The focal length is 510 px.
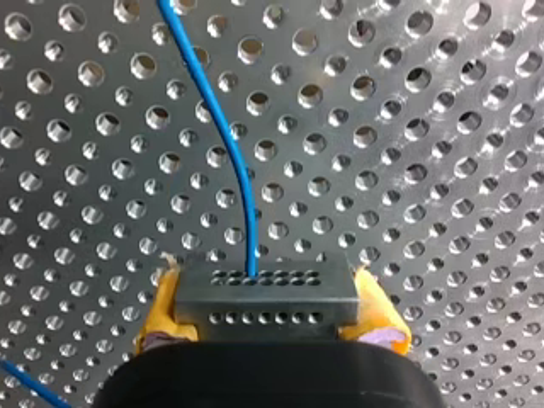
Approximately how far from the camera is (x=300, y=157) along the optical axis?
0.696 feet

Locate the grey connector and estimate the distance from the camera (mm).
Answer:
(267,288), 119 mm

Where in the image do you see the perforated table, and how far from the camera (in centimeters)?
[447,170], 21.8 centimeters

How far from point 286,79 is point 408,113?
0.164 feet

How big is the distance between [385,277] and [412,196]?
47mm

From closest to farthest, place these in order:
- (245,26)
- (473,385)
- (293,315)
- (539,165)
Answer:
(293,315) < (245,26) < (539,165) < (473,385)

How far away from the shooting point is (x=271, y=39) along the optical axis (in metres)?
0.187

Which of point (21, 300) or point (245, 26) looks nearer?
point (245, 26)

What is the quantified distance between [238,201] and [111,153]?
5.7 centimetres

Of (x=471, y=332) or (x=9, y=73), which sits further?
(x=471, y=332)

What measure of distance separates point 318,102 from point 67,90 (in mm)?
97

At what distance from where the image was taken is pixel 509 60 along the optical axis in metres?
0.194

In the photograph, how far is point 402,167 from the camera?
216 mm

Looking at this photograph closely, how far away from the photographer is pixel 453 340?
0.274 metres

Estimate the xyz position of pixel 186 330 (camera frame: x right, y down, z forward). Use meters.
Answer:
(-0.020, 0.029, 0.117)

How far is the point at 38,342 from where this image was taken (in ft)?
0.874

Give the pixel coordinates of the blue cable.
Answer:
(230, 138)

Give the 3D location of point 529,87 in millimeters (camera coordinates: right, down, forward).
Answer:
(98, -44, 199)

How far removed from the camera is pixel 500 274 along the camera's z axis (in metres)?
0.251

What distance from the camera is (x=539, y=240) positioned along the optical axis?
0.238 meters
